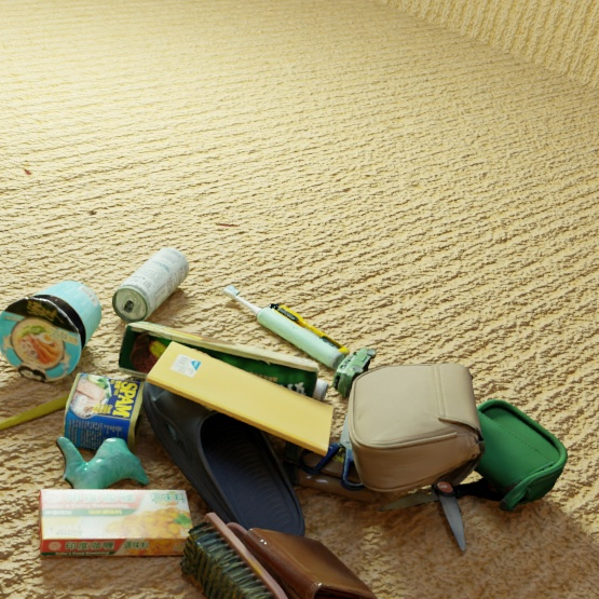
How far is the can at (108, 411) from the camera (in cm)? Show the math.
Edge pixels: (65, 410), (140, 410)
True span across the line of sight ≈ 8.7 cm
Span in the image = 140 - 65 = 75 px
Focal length ≈ 990 px
Distance from the camera = focal length * true span / span in the image = 990 * 8.7 / 75 = 114.8 cm
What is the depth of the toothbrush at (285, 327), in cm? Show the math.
Edge pixels: (224, 288), (339, 361)
True span across the line of sight ≈ 19.5 cm
Span in the image = sqrt((339 - 224)^2 + (361 - 288)^2) = 136 px
Distance from the camera = focal length * true span / span in the image = 990 * 19.5 / 136 = 141.9 cm
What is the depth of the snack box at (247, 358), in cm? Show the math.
Edge pixels: (119, 352), (326, 382)
True span across the line of sight ≈ 25.9 cm
Span in the image = sqrt((326 - 119)^2 + (382 - 352)^2) = 209 px
Distance from the camera = focal length * true span / span in the image = 990 * 25.9 / 209 = 122.7 cm
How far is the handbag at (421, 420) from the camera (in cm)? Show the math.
Edge pixels: (347, 428), (479, 428)
True span across the line of sight ≈ 15.0 cm
Span in the image = 479 - 347 = 132 px
Distance from the camera = focal length * true span / span in the image = 990 * 15.0 / 132 = 112.5 cm
